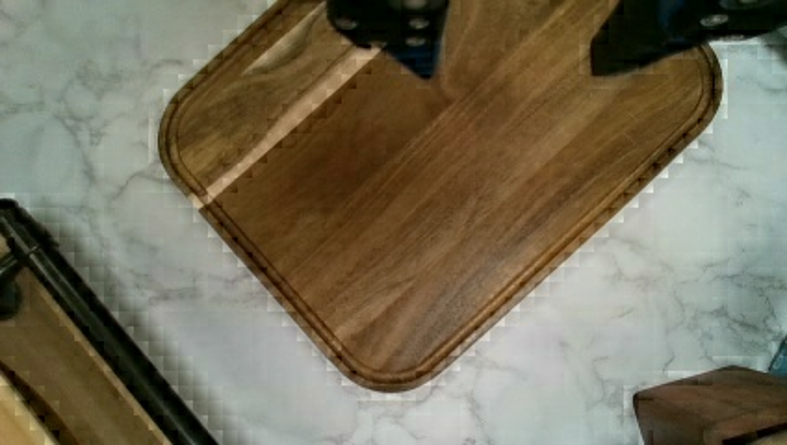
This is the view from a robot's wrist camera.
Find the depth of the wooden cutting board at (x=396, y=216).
45.5 centimeters.
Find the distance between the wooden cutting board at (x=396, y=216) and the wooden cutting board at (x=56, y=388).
About 26.2 centimeters.
